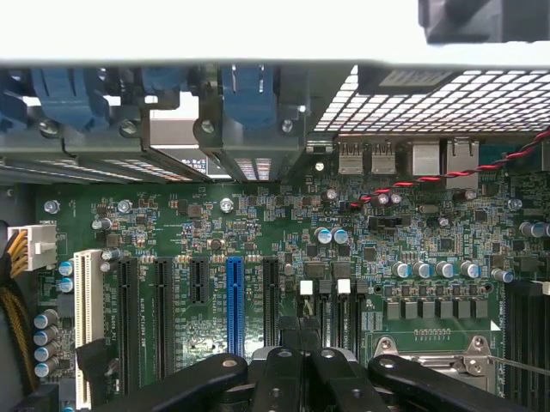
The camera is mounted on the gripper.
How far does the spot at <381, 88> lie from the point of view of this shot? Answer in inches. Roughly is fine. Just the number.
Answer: 3
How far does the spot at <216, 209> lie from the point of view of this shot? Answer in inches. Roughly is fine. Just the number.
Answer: 8
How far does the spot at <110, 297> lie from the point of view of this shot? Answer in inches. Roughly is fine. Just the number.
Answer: 8
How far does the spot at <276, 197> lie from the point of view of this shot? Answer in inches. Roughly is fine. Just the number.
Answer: 8
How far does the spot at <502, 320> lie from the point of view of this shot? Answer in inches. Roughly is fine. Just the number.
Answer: 8
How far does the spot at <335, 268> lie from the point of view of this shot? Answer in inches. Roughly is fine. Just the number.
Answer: 8
